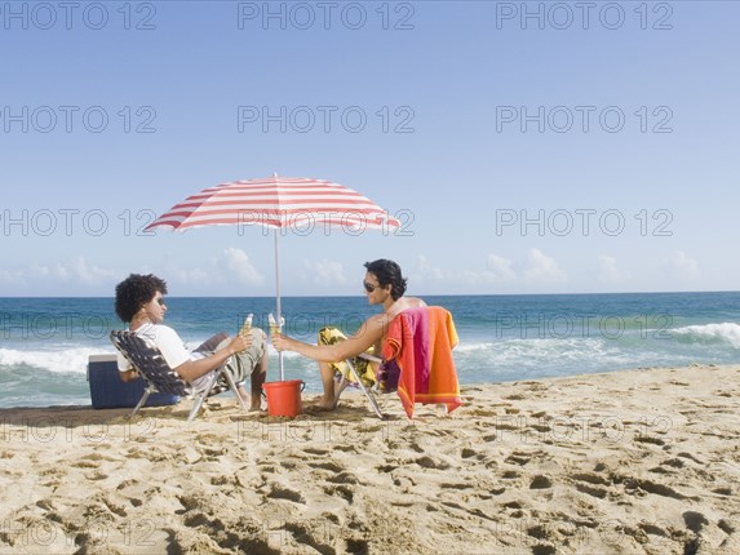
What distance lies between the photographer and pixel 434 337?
17.0 ft

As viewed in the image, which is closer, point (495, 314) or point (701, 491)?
point (701, 491)

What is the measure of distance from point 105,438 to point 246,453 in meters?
1.11

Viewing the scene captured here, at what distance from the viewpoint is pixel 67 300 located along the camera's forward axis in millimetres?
51229

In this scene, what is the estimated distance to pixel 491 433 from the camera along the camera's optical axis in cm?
484

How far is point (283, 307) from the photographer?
4275 cm

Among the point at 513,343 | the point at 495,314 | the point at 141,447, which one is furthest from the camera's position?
the point at 495,314

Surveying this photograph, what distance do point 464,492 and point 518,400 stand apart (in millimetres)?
2840

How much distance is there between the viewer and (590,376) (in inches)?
320

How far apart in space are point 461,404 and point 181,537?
294cm

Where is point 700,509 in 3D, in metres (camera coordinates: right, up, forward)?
(1.44, -1.01, 3.43)

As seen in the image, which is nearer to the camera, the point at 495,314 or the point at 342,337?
the point at 342,337

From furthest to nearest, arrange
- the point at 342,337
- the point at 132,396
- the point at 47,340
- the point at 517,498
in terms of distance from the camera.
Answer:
the point at 47,340, the point at 132,396, the point at 342,337, the point at 517,498

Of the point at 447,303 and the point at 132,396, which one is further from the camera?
the point at 447,303

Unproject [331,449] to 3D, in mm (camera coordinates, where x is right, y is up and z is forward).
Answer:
(-215, -958, 4358)

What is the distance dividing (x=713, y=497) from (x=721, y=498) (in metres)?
0.03

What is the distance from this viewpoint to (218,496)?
11.6 feet

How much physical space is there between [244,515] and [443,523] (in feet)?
2.73

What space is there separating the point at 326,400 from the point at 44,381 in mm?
7052

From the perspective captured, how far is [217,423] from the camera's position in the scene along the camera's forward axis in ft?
17.5

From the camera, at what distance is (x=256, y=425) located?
523 centimetres

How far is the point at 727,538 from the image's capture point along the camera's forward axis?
315 centimetres

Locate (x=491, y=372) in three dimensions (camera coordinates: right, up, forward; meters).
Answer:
(1.93, -1.51, 12.49)
